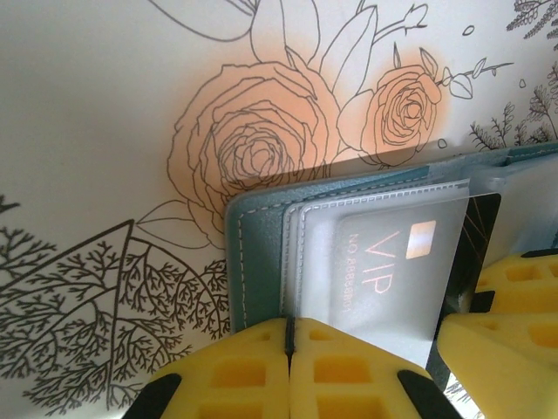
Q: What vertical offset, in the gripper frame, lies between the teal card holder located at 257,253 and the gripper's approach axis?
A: Up by 2.9cm.
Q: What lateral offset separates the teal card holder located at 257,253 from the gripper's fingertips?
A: Left by 0.7cm.
